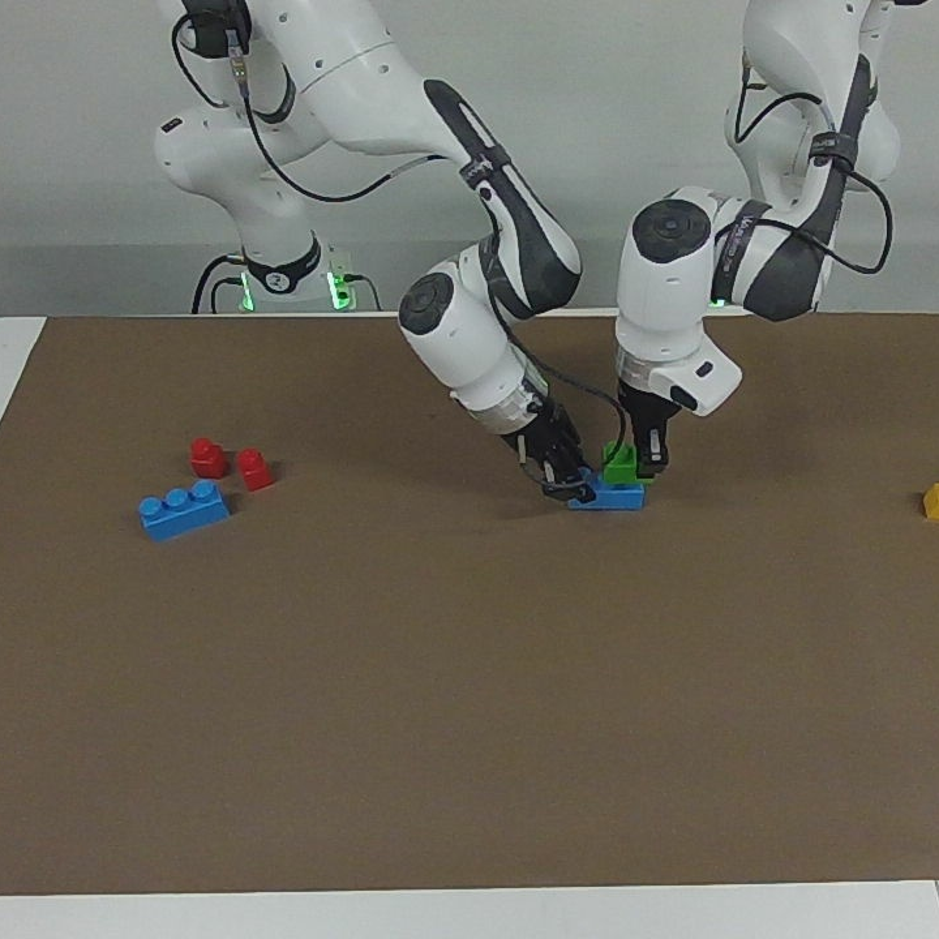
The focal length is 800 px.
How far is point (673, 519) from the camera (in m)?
1.039
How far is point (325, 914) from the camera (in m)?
0.767
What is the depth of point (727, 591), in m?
0.975
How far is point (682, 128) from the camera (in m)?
1.687
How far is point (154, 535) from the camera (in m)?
0.992
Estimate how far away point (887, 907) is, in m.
0.776
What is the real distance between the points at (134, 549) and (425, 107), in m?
0.633
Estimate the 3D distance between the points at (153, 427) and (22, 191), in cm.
102.2
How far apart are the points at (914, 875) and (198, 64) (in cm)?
119.4
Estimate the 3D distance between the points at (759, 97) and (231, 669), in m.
1.032
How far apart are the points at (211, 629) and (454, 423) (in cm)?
41.0
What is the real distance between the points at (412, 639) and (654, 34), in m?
1.249
